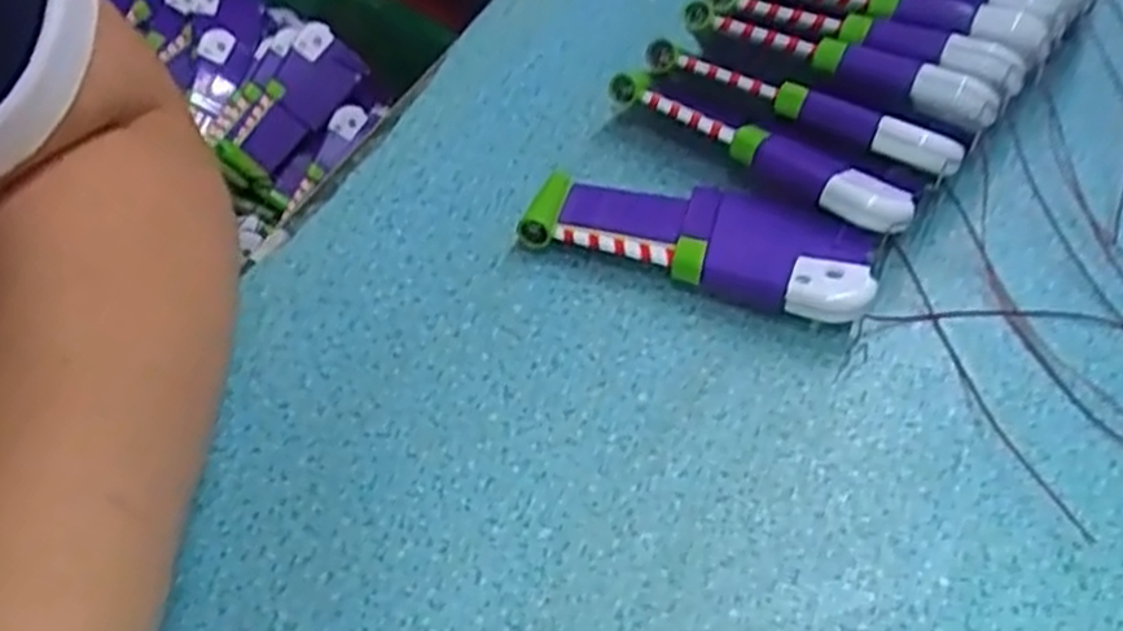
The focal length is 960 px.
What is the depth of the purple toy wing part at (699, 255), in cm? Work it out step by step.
Edges: (536, 193), (876, 288)
Physical size: about 12.3 cm
Size in pixels = sqrt((876 - 536)^2 + (288 - 193)^2) = 353 px
Distance = focal length * physical size / size in pixels = 960 * 12.3 / 353 = 33.5 cm
